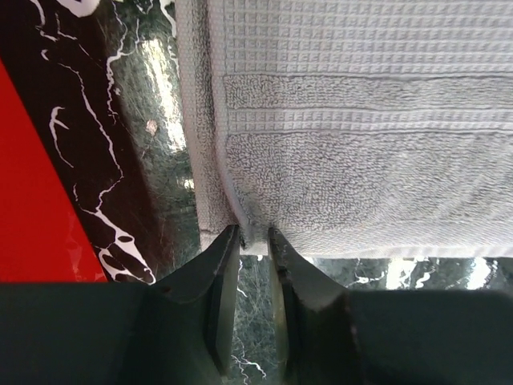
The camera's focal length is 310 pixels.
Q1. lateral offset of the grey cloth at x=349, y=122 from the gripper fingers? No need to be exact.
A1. right 4 cm

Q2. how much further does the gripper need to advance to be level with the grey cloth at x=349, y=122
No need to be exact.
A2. 3 cm

